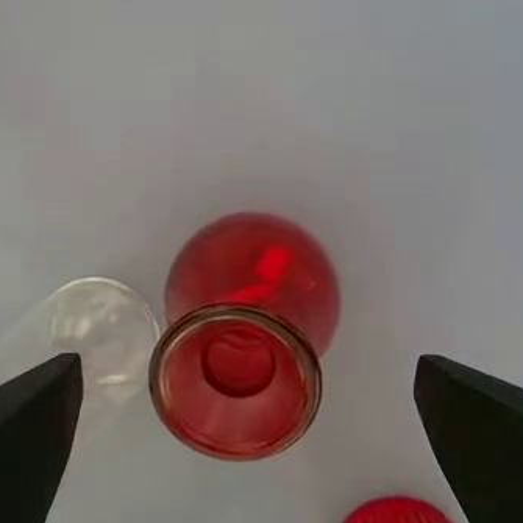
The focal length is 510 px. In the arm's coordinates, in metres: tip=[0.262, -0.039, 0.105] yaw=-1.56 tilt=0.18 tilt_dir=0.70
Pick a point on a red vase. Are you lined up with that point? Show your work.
Red vase: pixel (234, 263)
Going straight down, the gripper lands at: (248, 341)
Offset right in the picture ≈ -0.007 m
Offset up in the picture ≈ 0.009 m
Picture right, in the arm's axes = (cos(yaw), sin(yaw)) = (cos(-1.56), sin(-1.56)) = (0.011, -1.000)
Picture up, in the arm's axes = (-sin(yaw), cos(yaw)) = (1.000, 0.011)
Move = offset right × picture right + offset up × picture up = -0.007 × (0.011, -1.000) + 0.009 × (1.000, 0.011) = (0.009, 0.007) m
Goal = tip + move = (0.262, -0.039) + (0.009, 0.007) = (0.271, -0.032) m
Distance to move = √(0.009² + 0.007²) = 0.011 m
Lined up (within 0.02 m)? 0.011 < 0.02, so yes
